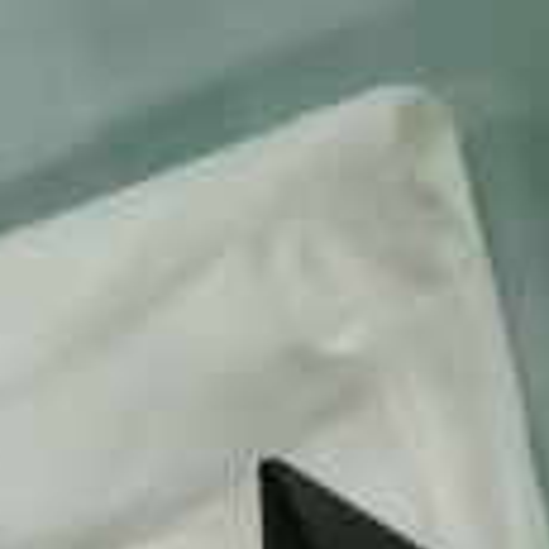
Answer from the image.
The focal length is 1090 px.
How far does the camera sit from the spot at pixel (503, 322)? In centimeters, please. 20.2 cm.
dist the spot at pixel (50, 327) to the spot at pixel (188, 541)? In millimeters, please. 62 mm.
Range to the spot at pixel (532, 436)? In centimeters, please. 20.3 cm.
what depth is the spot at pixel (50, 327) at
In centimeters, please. 26.8 cm.
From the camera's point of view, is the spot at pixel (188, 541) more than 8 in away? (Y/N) Y.
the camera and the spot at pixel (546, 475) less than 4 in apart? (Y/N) N.
